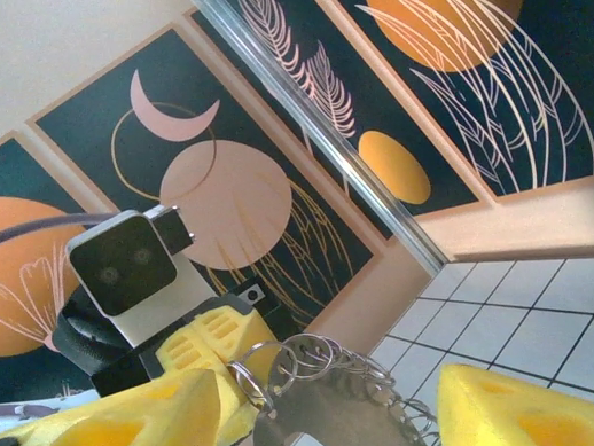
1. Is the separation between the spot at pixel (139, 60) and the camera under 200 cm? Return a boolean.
true
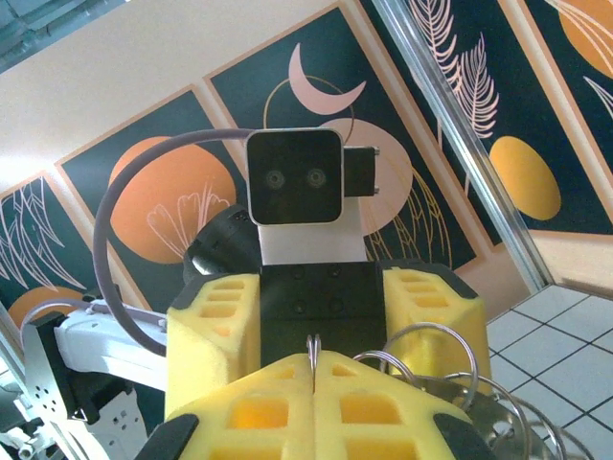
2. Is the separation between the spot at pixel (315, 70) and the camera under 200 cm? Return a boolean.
true
